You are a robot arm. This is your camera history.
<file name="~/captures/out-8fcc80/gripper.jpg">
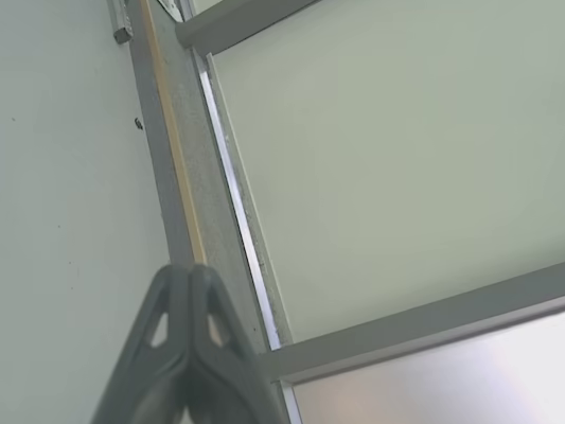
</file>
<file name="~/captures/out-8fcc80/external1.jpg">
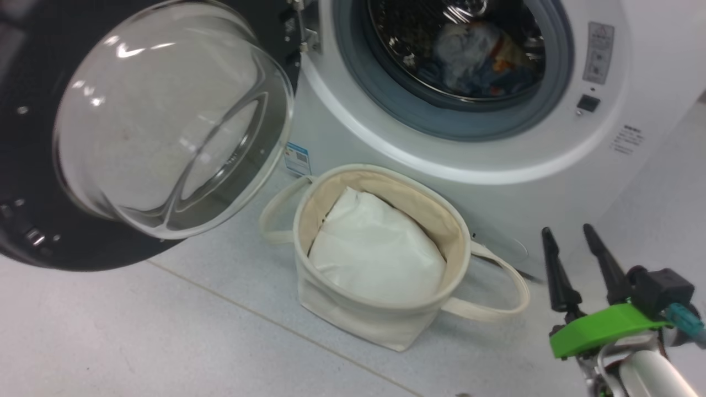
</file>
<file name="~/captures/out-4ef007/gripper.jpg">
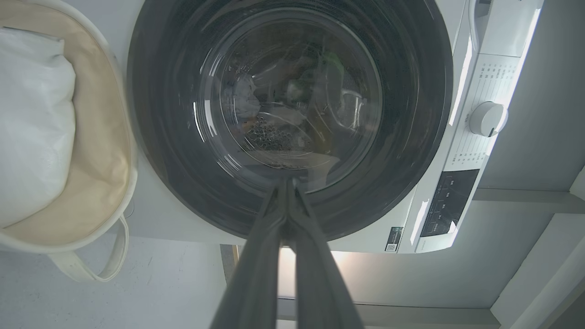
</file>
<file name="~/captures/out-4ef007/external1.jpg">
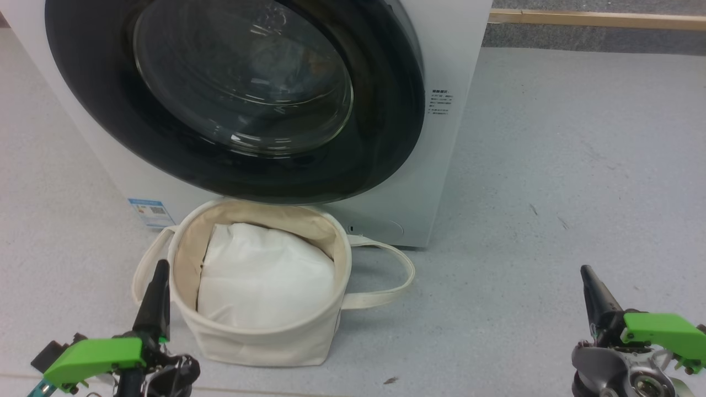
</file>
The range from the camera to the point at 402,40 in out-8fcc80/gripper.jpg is 1.48 m.
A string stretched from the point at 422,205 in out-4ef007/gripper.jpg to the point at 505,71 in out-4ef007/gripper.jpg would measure 0.22 m.
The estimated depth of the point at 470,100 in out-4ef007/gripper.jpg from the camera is 0.29 m.
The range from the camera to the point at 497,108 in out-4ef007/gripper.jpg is 0.28 m.
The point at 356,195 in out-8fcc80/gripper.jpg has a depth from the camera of 1.39 m.
